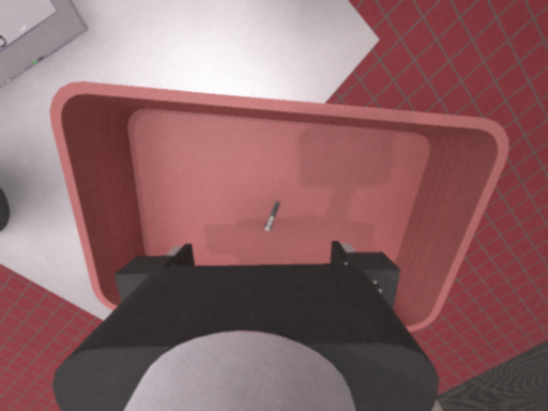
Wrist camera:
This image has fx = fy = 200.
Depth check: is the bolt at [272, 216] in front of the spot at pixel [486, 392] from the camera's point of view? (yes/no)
yes
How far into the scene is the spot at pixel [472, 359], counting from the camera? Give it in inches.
~10.8 in
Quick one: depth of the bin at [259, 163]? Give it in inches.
~7.4 in
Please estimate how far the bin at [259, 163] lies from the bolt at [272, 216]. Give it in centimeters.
~5.3 cm
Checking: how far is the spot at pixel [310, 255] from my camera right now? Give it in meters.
~0.219 m
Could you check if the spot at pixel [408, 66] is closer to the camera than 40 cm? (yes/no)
yes
